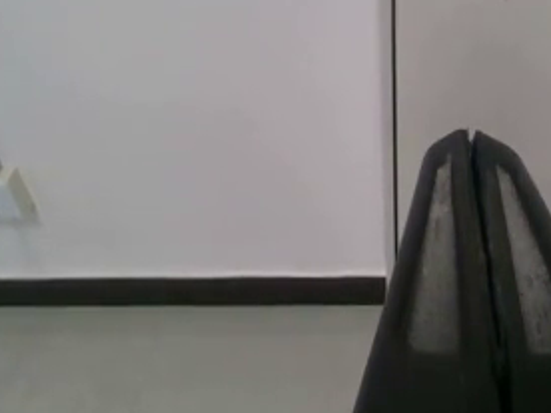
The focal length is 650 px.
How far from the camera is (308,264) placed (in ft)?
3.939

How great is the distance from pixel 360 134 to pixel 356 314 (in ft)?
1.309

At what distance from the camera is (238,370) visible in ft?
3.944

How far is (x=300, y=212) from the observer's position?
1.112 m

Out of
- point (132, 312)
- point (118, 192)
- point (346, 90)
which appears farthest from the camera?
point (132, 312)

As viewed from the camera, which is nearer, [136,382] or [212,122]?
[212,122]

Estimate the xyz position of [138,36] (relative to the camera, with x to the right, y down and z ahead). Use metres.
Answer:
(-0.176, -0.227, 0.925)

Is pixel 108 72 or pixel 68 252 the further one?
pixel 68 252

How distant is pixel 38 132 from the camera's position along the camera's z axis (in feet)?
3.496

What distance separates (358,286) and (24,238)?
578 millimetres

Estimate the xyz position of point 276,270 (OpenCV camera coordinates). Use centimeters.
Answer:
(0.7, 11.5, 121.9)

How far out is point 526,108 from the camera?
0.558 meters

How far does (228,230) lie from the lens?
3.821 ft

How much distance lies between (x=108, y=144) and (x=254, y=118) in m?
0.231

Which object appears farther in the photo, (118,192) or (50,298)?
(50,298)

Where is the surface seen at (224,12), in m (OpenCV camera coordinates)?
(-0.063, -0.252, 0.878)

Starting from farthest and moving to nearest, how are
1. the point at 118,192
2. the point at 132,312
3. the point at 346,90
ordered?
the point at 132,312
the point at 118,192
the point at 346,90

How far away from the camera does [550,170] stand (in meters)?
0.604

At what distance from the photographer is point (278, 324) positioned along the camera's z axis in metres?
1.246

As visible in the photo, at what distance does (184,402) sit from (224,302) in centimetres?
19.1

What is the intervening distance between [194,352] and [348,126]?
52.1 cm

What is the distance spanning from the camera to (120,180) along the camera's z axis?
1.115m

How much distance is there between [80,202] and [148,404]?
35.7 centimetres
